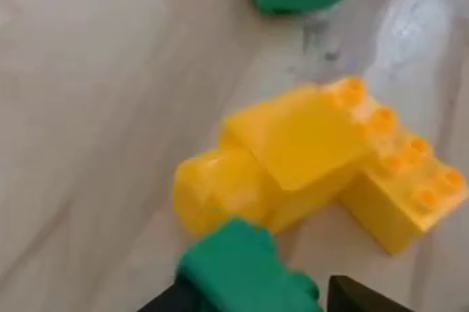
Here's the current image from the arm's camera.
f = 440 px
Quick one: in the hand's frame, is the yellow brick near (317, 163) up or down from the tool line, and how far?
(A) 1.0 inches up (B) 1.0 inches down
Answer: A
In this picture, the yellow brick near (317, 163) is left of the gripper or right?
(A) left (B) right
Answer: B
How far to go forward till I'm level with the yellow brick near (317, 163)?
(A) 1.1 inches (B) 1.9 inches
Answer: A
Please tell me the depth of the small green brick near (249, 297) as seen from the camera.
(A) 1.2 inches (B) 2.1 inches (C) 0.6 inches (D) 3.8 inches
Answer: D
